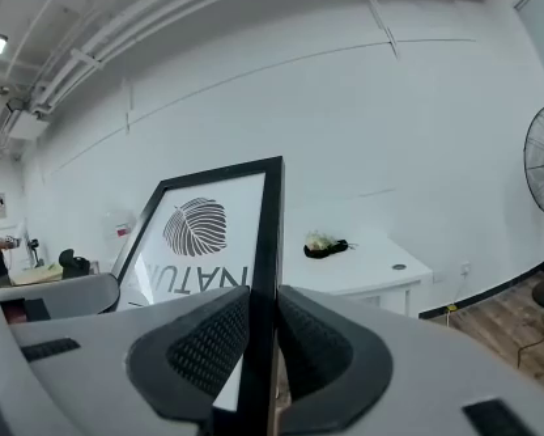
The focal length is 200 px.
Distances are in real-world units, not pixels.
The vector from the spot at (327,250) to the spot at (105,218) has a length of 6.4 ft.
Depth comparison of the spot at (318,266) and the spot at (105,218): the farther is the spot at (105,218).
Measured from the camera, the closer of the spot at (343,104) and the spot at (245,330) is the spot at (245,330).
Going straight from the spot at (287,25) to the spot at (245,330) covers 6.5 ft.
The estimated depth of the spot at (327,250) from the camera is 4.2 ft.
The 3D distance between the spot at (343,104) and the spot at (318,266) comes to 3.7 ft.
